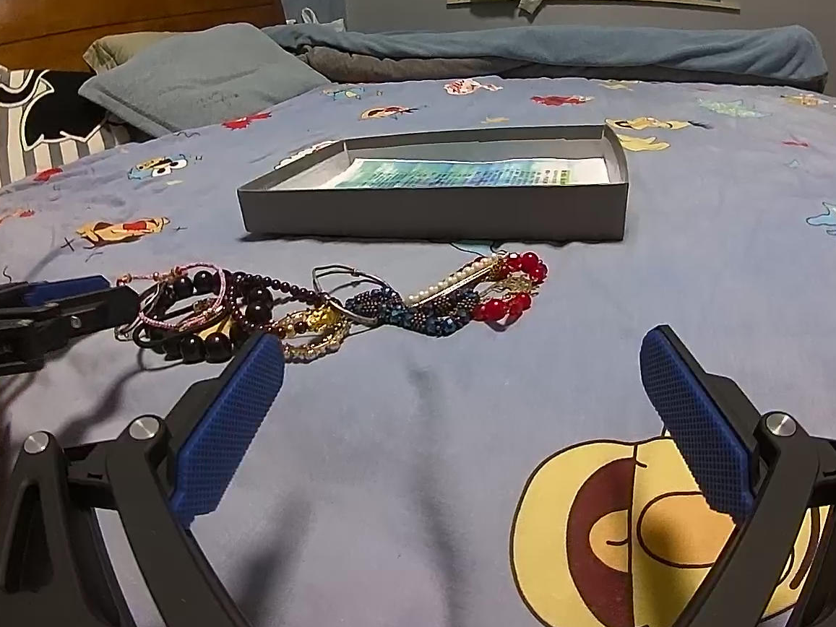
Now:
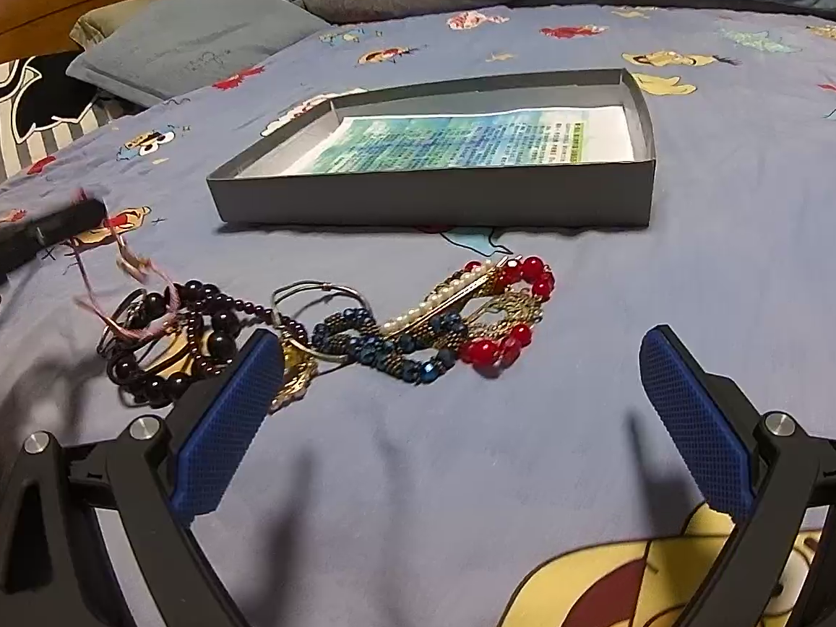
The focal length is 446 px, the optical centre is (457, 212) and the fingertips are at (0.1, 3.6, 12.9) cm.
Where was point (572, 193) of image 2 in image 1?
[561, 213]
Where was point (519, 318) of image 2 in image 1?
[520, 292]
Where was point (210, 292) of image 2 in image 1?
[241, 277]
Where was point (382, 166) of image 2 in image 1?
[405, 186]
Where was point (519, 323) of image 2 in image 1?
[521, 295]
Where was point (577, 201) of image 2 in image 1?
[565, 220]
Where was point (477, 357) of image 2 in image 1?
[488, 316]
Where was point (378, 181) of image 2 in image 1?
[400, 196]
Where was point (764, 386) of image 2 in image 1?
[718, 346]
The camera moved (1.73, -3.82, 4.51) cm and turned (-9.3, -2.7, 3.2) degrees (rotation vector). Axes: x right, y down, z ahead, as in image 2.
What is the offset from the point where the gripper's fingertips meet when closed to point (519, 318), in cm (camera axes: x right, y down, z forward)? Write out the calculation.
Match in image 1: (520, 292)
Lens distortion: small
Corrected for the turn = (520, 292) rotated by (9.3, 2.7, -3.2) degrees = (543, 215)
Shift in y = 215 - 318 = -103 px
Pixels from centre = 215 - 212 = 3 px
Depth = (focal length * move down - pixels from centre * move ahead) / shift = (446 * (-3.82) - 3 * 4.51) / (-103) = (-1703.72 - 13.53) / (-103) = -1717.25 / (-103) = 16.7 cm
Right of the camera ~ 2.4 cm
Down from the camera ~ 4.1 cm
From the fingertips = (right, down, depth) - fingertips = (2.4, 4.1, 16.7) - (0.1, 3.6, 12.9) = (2.3, 0.5, 3.8) cm
Would closing now pinch that exact spot? no
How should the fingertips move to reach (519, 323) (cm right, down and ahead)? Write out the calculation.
Match in image 1: (521, 295)
Lens distortion: small
Corrected for the turn = (521, 295) rotated by (9.3, 2.7, -3.2) degrees = (544, 218)
Shift in y = 218 - 323 = -105 px
Pixels from centre = 218 - 212 = 6 px
Depth = (focal length * move down - pixels from centre * move ahead) / shift = (446 * (-3.82) - 6 * 4.51) / (-105) = (-1703.72 - 27.06) / (-105) = -1730.78 / (-105) = 16.5 cm
Right of the camera ~ 2.4 cm
Down from the camera ~ 4.3 cm
From the fingertips = (right, down, depth) - fingertips = (2.4, 4.3, 16.5) - (0.1, 3.6, 12.9) = (2.3, 0.7, 3.6) cm
Would closing now pinch that exact spot? no
